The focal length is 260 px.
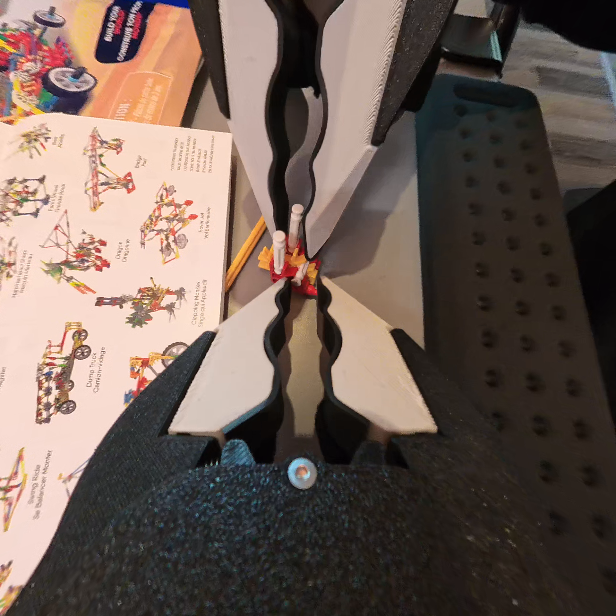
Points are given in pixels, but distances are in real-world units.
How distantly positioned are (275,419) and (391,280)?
0.426 feet

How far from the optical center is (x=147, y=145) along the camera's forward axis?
0.542ft

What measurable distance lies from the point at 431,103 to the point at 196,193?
0.630 ft

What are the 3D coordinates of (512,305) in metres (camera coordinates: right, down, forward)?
(0.122, -0.002, 0.154)

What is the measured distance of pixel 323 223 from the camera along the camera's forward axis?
0.13 meters

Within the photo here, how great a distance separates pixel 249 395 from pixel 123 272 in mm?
120

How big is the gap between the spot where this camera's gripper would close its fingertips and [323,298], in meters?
0.03

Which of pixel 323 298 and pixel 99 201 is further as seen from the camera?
pixel 99 201

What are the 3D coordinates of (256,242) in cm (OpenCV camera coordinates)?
(-3.4, -4.4, 17.1)

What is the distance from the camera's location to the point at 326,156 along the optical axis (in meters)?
0.11

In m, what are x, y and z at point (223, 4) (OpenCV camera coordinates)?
(-0.030, -0.108, 0.092)

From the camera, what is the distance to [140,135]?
0.17 meters

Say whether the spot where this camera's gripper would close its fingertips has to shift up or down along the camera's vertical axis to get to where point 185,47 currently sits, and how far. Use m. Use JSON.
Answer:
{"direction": "up", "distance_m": 0.179}

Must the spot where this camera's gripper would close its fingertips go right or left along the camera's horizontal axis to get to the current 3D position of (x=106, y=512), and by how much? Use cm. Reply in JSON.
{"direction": "left", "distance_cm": 3.9}

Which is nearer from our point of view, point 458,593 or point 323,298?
point 458,593

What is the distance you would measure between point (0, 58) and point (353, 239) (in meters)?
0.29

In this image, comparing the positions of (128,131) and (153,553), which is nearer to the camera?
(153,553)

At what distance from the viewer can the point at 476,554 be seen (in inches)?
1.63

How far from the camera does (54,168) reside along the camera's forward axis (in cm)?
15.3

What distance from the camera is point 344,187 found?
112 millimetres

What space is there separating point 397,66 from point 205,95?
0.610 feet

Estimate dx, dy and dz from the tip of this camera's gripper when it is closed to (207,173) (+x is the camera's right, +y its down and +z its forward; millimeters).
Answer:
(-65, -71, 14)

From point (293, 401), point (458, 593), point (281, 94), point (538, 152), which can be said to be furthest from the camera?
point (538, 152)

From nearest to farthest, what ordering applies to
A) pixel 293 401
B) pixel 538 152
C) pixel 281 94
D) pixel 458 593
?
pixel 458 593, pixel 281 94, pixel 293 401, pixel 538 152

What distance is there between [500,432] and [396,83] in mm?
163

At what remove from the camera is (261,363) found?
0.267ft

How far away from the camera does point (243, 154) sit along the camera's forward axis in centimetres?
12.1
